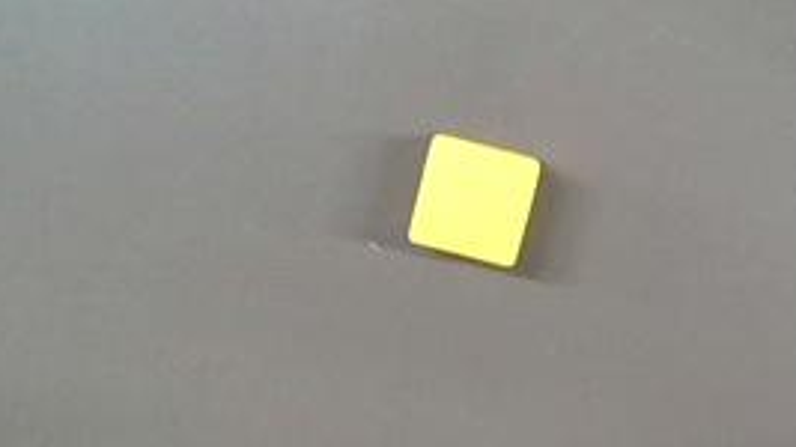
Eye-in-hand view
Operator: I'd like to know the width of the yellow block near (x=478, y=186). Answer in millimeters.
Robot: Roughly 49mm.
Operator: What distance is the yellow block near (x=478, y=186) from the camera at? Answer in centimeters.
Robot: 51.5cm or so.
